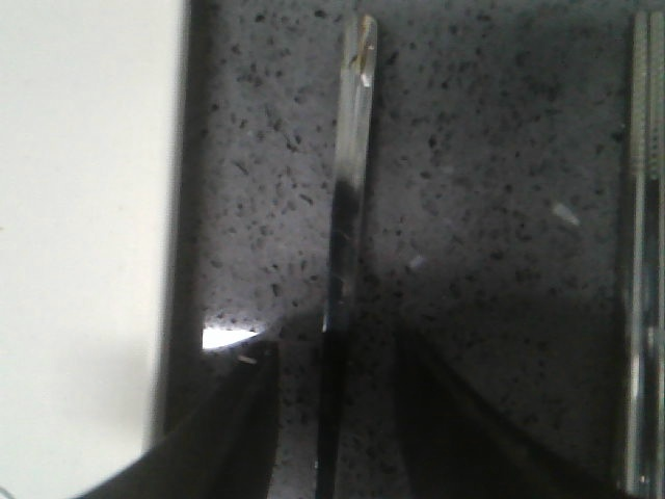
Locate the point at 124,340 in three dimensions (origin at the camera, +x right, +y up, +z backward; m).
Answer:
(-0.053, -0.027, -0.133)

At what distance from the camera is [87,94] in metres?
0.13

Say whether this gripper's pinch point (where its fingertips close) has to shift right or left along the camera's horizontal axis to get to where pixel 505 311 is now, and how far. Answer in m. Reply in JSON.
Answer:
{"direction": "right", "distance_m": 0.041}

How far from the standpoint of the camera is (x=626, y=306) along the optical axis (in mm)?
126

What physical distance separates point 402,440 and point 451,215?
0.180 feet

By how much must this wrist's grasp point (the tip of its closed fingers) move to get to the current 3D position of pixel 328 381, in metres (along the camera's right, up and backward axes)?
(-0.003, -0.005, -0.015)

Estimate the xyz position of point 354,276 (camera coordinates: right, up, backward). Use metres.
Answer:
(0.006, -0.010, -0.130)

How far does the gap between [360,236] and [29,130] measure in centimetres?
9.0

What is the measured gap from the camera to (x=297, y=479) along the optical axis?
5.21 inches

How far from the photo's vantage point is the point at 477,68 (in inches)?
5.04

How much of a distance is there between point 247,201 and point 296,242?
0.055 ft

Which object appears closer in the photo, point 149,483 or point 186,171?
point 149,483

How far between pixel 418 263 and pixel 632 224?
52mm

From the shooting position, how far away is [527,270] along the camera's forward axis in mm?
128

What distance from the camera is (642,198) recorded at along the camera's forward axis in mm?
125

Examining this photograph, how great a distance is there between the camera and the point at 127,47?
0.435ft

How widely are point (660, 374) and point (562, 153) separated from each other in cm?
5.9

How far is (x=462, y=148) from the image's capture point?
0.13 m

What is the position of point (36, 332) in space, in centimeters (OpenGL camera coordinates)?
(-7.7, -2.5, -13.5)

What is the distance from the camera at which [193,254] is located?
0.13m

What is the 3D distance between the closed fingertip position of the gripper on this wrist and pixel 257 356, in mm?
23

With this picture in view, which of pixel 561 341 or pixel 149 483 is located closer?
pixel 149 483

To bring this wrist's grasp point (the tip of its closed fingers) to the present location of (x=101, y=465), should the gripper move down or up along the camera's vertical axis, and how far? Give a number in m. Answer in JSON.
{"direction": "down", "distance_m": 0.027}

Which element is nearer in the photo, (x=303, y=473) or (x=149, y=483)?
(x=149, y=483)

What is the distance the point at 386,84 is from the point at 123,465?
0.12 metres
